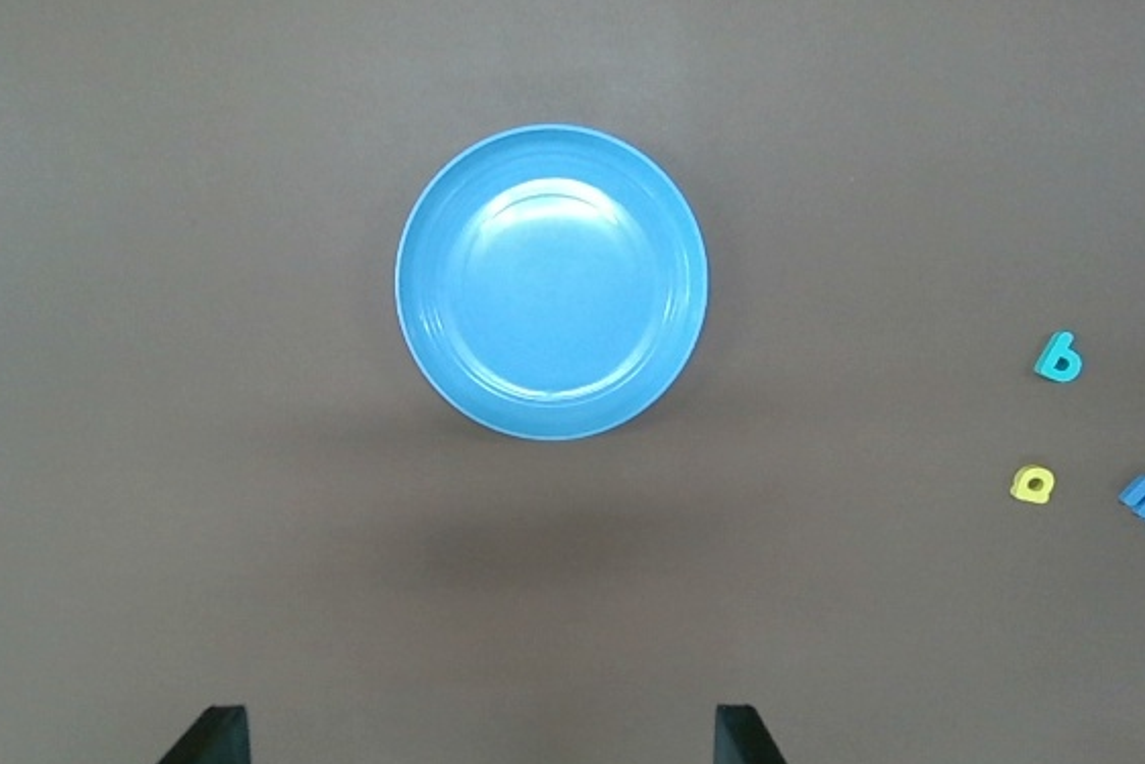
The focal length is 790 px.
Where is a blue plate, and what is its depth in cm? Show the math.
Position in the image: (553, 271)
Edges: (551, 125), (551, 439)
Span in the image = 439 - 125 = 314 px
Real span ~ 19.7 cm
Distance = focal length * real span / span in the image = 790 * 19.7 / 314 = 49.6 cm
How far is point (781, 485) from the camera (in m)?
0.552
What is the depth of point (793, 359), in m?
0.532
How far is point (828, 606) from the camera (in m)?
0.573
